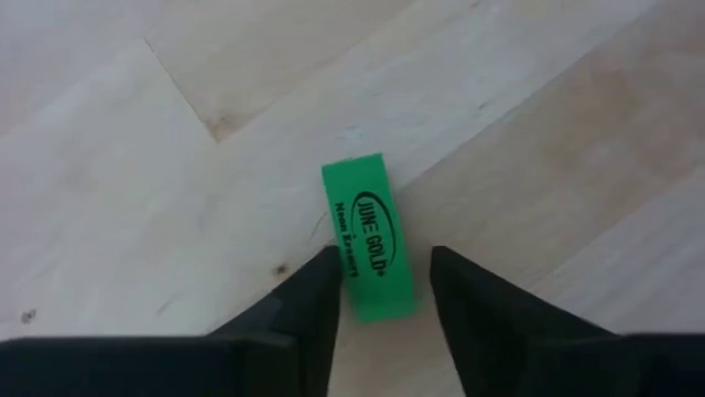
[request] Please, the length of the small green eraser @ <369, 236>?
[reply] 1.8 in end to end.
[request] Let's figure out how wide the small green eraser @ <369, 236> is.
[reply] 0.7 in, roughly.
[request] Looking at this photo, what's the depth of the small green eraser @ <369, 236>?
[reply] 4.0 in, roughly.
